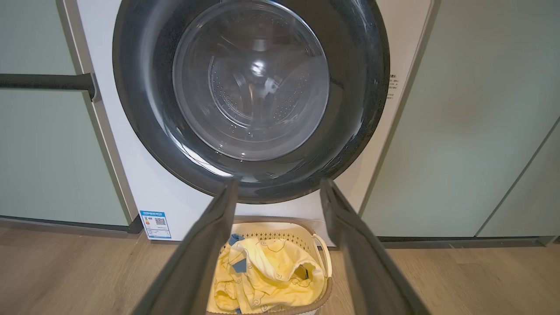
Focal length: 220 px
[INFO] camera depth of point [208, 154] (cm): 46
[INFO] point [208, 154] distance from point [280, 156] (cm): 16
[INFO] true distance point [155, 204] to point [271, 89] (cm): 42
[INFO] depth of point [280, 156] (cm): 46
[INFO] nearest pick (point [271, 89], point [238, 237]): point [271, 89]
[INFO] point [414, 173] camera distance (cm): 51
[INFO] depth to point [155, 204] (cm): 55
